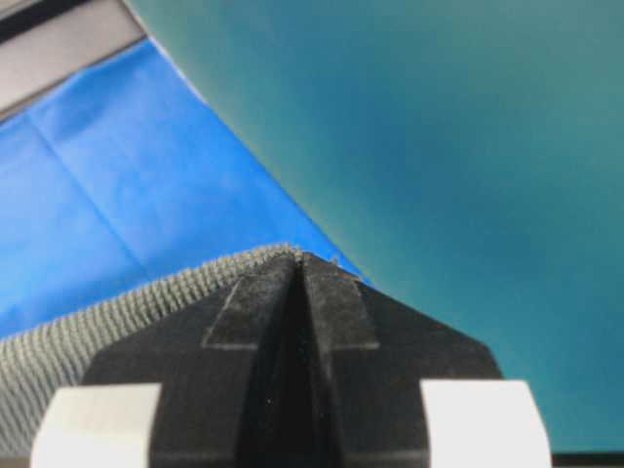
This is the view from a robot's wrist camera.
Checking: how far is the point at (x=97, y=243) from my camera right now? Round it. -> 20 in
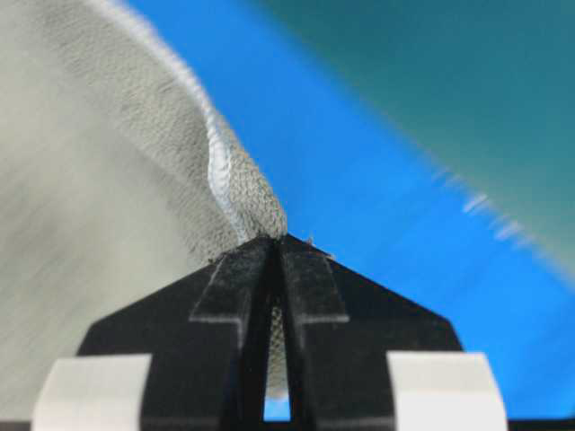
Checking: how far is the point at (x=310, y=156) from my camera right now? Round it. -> 17 in
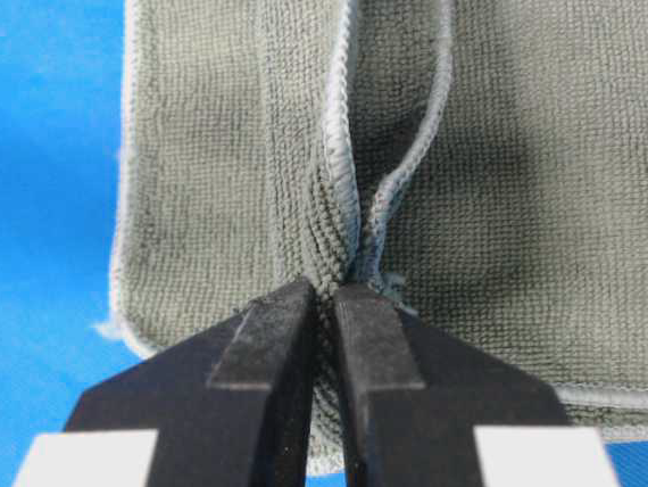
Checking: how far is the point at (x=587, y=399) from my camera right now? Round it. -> 7 in
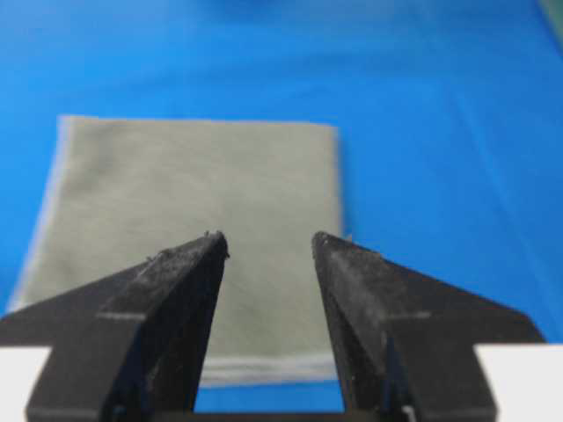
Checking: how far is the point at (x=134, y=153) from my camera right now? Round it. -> 20 in
